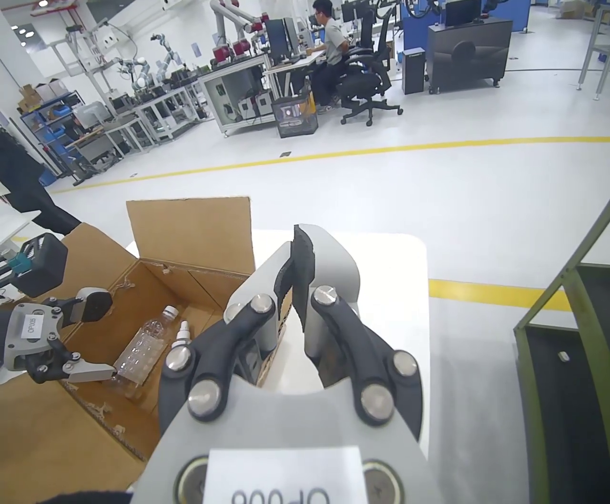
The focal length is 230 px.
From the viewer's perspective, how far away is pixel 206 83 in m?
3.182

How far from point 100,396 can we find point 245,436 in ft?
1.454

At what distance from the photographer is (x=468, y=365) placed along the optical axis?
0.802m

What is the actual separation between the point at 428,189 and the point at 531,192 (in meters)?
0.590

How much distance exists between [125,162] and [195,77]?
2.269 m

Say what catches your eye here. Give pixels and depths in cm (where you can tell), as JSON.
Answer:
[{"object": "green-framed rack", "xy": [563, 359]}, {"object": "box", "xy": [190, 230], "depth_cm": 39.5}, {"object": "bottle", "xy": [142, 343], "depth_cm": 45.3}]

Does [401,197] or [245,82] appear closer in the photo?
[401,197]

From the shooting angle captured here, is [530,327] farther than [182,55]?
No

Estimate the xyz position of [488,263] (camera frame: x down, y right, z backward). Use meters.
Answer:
(0.099, 0.925, -1.064)

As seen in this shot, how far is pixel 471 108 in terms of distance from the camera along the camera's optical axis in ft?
7.374

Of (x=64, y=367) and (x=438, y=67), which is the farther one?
(x=438, y=67)

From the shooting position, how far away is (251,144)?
303.4 cm

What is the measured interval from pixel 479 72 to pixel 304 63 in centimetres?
197.1

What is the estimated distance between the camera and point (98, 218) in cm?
271.2

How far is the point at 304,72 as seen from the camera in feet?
8.947

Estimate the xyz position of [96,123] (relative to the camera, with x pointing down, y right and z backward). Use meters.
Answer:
(-2.360, -4.003, -4.295)

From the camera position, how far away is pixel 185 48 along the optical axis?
15.676ft

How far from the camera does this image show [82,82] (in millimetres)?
4358
